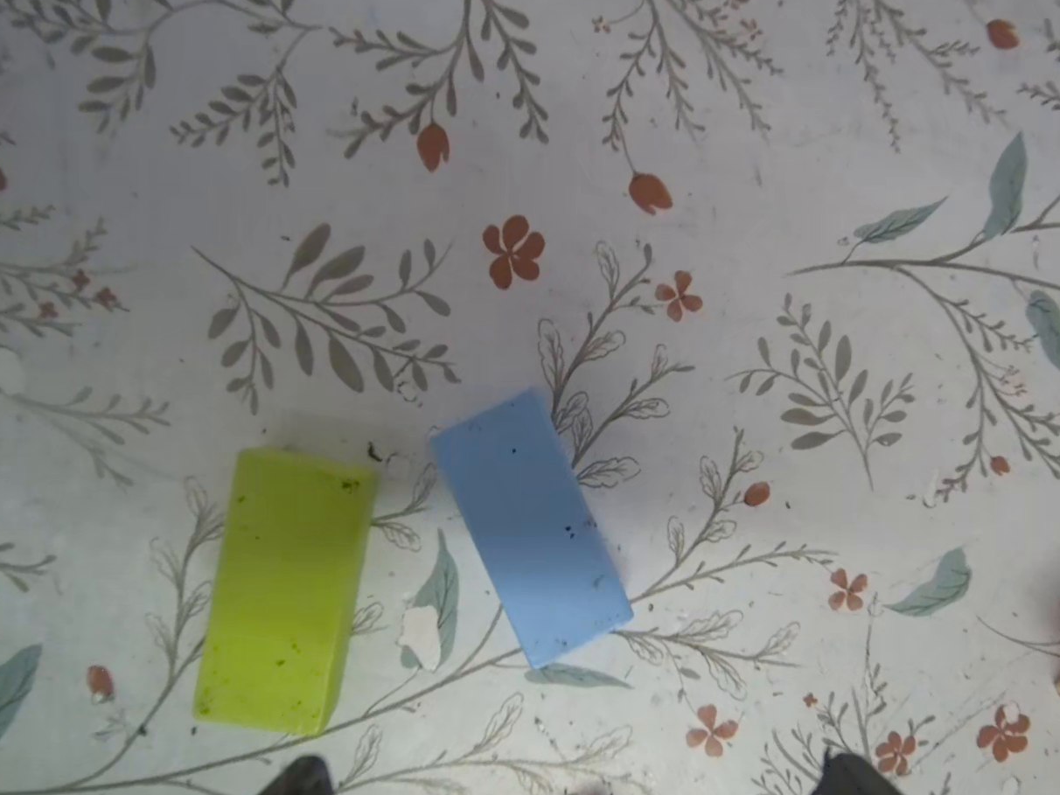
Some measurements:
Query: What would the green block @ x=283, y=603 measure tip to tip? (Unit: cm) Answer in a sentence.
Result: Based on the photo, the length of the green block @ x=283, y=603 is estimated at 6.2cm.
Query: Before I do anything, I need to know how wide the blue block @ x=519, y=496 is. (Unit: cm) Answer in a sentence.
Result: A grasp on the blue block @ x=519, y=496 requires a jaw opening of about 2.8cm.
